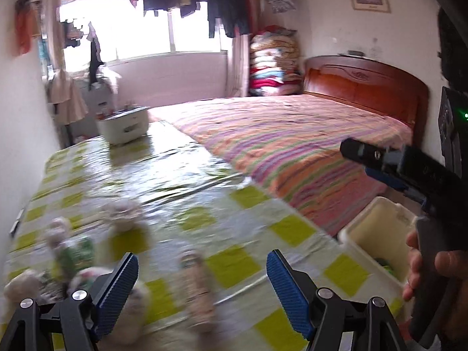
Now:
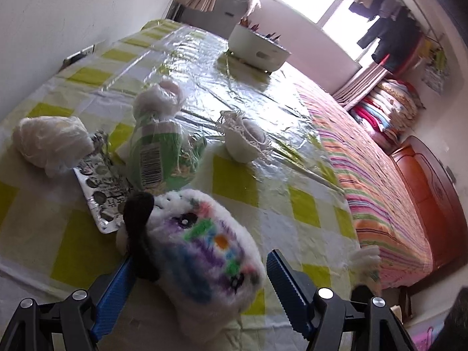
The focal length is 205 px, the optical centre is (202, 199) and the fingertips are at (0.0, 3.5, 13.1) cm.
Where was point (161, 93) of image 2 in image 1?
[50, 233]
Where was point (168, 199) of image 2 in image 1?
[73, 281]
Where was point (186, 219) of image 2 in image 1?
[80, 284]
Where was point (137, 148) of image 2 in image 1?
[60, 267]
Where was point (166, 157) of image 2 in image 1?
[69, 262]
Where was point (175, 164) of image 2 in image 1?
[73, 263]
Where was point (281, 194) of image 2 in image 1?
[167, 227]
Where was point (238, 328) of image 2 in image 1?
[159, 330]
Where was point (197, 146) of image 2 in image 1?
[84, 245]
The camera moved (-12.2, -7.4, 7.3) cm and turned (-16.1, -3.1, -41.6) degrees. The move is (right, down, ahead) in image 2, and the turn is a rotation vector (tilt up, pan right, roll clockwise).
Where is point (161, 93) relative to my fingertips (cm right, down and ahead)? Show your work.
In image 1: (50, 233)
Lens distortion: too large to triangulate
Estimated depth ≈ 15.0 cm
Right of the camera ≈ -3.3 cm
Down from the camera ≈ -8.6 cm
Offset = (right, down, depth) - fingertips = (-3.3, -8.6, 15.0) - (0.0, 3.5, 13.1) = (-3.3, -12.1, 1.9) cm
Is that point where the fingertips would close? no
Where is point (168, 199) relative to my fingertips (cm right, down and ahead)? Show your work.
In image 1: (73, 281)
Lens distortion: too large to triangulate
Estimated depth ≈ 11.9 cm
Right of the camera = (x - centre x) × depth / focal length = (168 - 202) × 11.9 / 205 = -2.0 cm
Down from the camera = (y - centre y) × depth / focal length = (199 - 199) × 11.9 / 205 = 0.0 cm
Offset = (right, down, depth) - fingertips = (-2.0, 0.0, 11.9) - (0.0, 3.5, 13.1) = (-2.0, -3.5, -1.2) cm
Is that point where the fingertips would close? no
